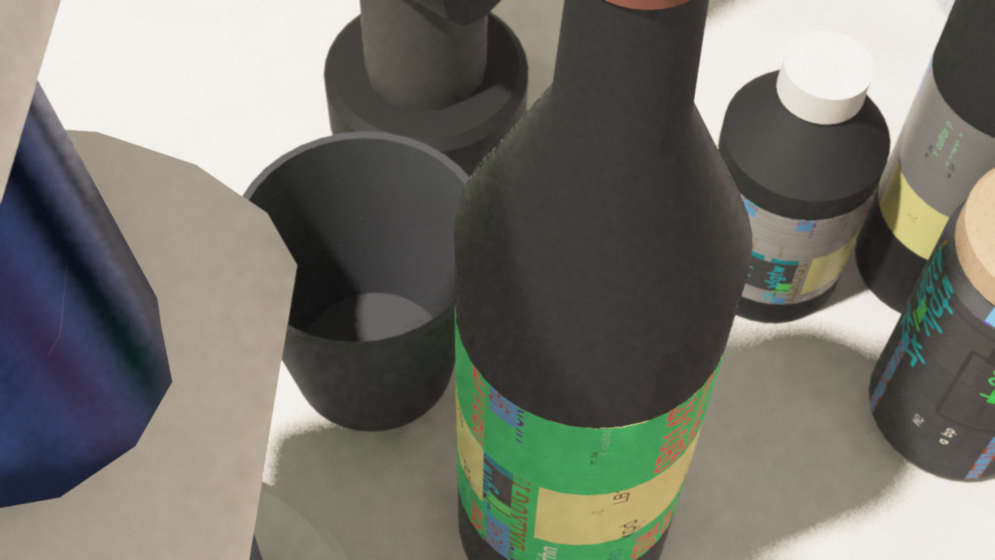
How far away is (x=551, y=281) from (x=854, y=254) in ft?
0.93

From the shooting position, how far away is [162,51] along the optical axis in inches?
25.10

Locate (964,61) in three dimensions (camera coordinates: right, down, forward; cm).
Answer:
(15.0, -7.1, 46.4)

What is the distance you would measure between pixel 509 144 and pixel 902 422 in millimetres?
243

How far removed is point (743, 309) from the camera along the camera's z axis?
565mm

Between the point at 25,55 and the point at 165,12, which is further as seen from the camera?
the point at 165,12

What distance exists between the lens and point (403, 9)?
1.735 feet

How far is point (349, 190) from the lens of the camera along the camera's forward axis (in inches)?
20.65

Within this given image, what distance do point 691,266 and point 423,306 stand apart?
0.24 m

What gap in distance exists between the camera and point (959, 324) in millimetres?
460

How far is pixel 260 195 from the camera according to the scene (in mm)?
498

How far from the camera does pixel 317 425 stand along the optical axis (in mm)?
542

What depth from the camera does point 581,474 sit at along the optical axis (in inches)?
15.80

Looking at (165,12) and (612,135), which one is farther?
(165,12)

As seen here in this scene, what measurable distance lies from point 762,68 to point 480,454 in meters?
0.28

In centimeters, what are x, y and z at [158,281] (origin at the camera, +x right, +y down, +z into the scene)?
(-7.3, 0.0, 30.9)

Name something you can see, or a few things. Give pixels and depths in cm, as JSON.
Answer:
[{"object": "bottle", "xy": [804, 171], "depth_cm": 49.4}]

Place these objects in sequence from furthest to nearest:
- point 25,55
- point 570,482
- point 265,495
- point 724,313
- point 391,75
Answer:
point 391,75
point 265,495
point 570,482
point 724,313
point 25,55
